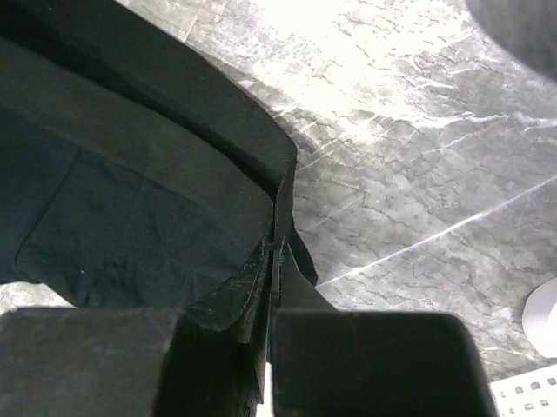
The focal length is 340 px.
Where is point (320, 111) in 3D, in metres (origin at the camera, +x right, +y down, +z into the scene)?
(0.019, -0.052, 0.187)

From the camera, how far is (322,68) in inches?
7.05

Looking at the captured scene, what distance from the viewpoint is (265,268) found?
0.111 metres

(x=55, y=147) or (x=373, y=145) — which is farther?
(x=55, y=147)

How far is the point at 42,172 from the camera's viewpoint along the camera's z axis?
0.220 m

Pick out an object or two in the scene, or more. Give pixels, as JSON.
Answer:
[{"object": "band", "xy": [157, 139]}]

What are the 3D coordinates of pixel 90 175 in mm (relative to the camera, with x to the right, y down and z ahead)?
(-126, -20, 219)

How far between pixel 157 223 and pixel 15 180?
0.098 m

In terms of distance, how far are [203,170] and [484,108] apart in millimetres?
160

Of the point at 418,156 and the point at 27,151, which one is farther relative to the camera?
the point at 27,151

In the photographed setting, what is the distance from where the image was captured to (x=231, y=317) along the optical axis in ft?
0.233

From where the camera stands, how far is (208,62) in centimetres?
18.6

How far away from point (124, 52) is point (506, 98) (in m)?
0.206

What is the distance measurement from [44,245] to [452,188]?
0.265m

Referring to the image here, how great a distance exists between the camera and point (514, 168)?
0.183m

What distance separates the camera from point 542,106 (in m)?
0.171

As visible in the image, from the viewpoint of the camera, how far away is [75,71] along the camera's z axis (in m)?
0.199
